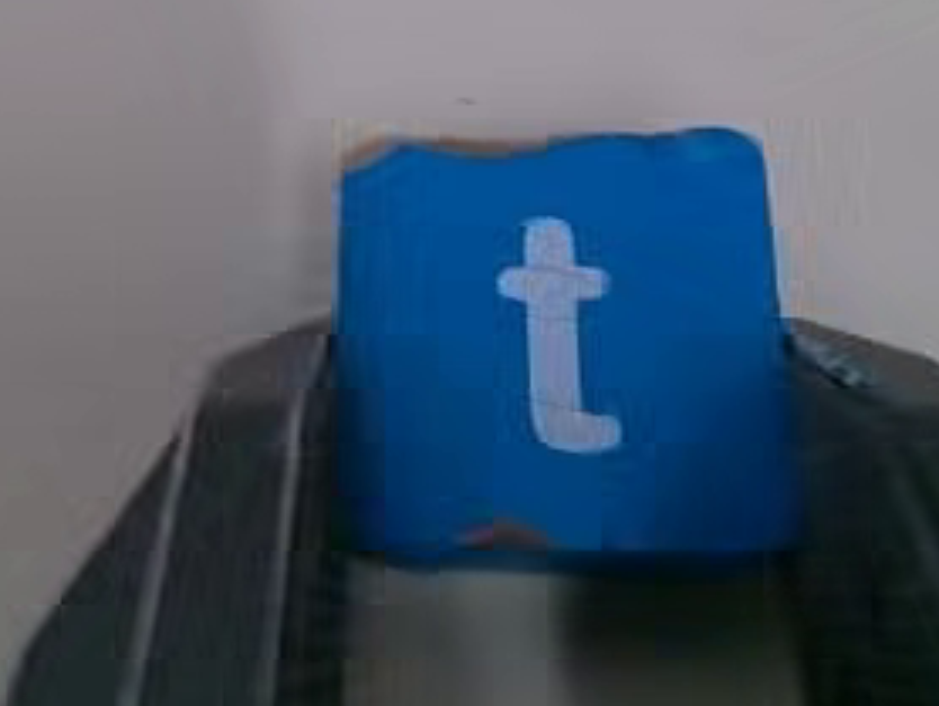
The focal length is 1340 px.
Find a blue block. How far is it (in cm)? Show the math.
Pixel: (559, 312)
Edges: (338, 365), (783, 340)
Size in pixels = sqrt((783 - 338)^2 + (365 - 340)^2) = 446 px
True size ≈ 3.2 cm
Depth = focal length * true size / size in pixels = 1340 * 3.2 / 446 = 9.6 cm
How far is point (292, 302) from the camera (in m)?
0.112
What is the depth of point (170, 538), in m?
0.071
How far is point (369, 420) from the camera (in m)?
0.095
